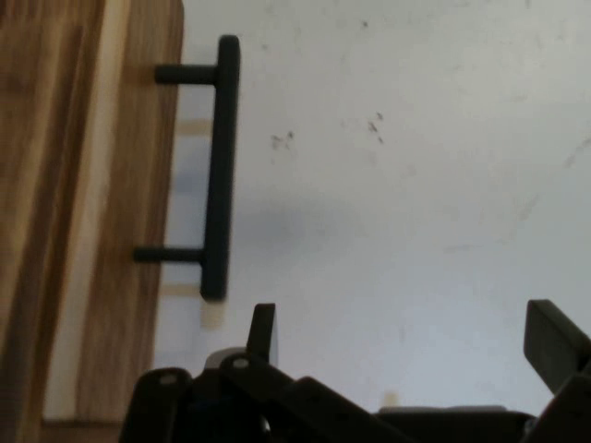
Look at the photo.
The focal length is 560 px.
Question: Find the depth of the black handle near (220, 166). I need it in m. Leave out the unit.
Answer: 0.348

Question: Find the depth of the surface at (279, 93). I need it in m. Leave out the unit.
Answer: 0.447

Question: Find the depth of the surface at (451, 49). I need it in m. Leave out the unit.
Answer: 0.448

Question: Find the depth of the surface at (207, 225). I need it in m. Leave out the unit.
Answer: 0.331

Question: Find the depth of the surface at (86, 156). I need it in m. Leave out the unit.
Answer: 0.295

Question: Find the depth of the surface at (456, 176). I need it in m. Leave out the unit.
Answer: 0.410

